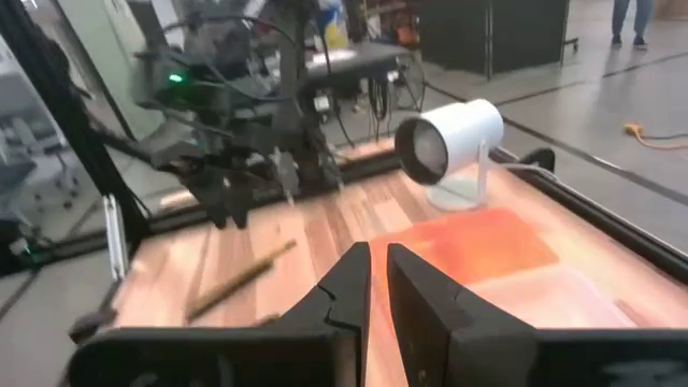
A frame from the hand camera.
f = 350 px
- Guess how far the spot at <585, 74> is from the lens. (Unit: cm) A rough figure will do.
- 360cm
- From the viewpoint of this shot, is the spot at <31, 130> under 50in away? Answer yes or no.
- no
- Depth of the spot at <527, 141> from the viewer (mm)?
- 2631mm
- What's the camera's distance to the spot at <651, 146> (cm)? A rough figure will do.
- 226cm
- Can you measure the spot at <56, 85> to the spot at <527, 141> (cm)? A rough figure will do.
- 278cm
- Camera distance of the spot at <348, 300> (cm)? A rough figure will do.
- 7cm
